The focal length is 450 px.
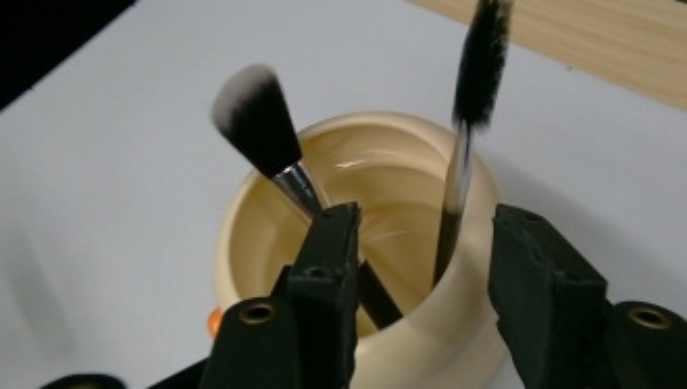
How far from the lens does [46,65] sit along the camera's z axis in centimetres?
50.7

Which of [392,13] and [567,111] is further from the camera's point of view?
[392,13]

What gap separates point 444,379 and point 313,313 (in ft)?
0.268

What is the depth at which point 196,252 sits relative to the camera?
0.936 feet

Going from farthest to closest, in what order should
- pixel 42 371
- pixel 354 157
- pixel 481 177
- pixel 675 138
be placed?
pixel 42 371 → pixel 675 138 → pixel 354 157 → pixel 481 177

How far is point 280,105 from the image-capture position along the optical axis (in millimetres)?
151

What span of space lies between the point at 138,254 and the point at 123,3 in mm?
333

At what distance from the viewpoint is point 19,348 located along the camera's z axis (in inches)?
11.70

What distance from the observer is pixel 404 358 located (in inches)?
4.72

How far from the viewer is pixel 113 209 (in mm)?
332

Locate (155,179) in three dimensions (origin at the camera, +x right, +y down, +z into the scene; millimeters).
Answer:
(-133, -10, 332)

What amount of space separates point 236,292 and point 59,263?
0.797 feet

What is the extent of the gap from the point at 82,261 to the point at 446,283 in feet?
0.927

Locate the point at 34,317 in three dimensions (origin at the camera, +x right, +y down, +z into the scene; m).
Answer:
(-0.200, 0.080, 0.306)

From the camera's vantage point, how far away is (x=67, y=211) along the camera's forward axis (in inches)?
13.70

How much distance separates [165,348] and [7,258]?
17.2cm

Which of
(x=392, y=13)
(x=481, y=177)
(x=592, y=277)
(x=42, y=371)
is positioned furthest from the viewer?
(x=392, y=13)

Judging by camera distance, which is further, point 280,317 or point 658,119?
point 658,119

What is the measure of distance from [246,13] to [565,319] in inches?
15.38

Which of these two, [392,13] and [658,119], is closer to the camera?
[658,119]

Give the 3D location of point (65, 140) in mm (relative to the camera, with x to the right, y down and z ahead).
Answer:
(-230, -45, 395)

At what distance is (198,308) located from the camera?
0.264 metres

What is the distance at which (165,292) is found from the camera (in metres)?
0.279
